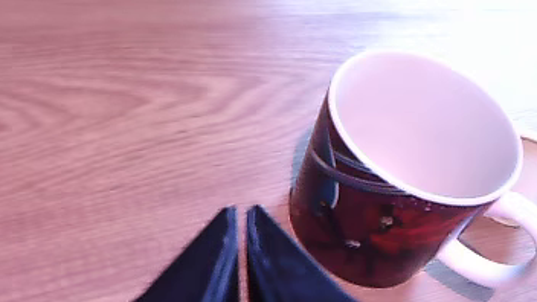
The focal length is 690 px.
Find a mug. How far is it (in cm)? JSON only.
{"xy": [415, 153], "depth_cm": 33.7}
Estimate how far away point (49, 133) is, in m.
0.341
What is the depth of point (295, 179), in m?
0.354
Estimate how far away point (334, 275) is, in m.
0.315
